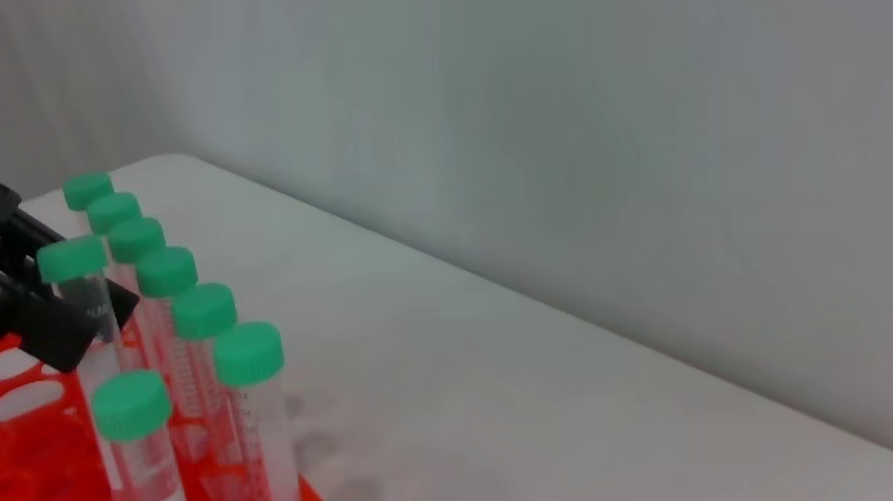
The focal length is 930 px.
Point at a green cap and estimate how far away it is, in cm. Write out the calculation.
Pixel: (251, 348)
Opposite edges: (214, 359), (282, 348)
Size in pixels = √((282 − 214)² + (359 − 348)²) = 69 px
Actual size ≈ 2.2 cm
Distance = focal length × actual size / size in pixels = 930 × 2.2 / 69 = 29.7 cm
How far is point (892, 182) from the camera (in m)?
0.385
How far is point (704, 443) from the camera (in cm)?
42.7
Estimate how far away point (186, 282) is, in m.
0.345
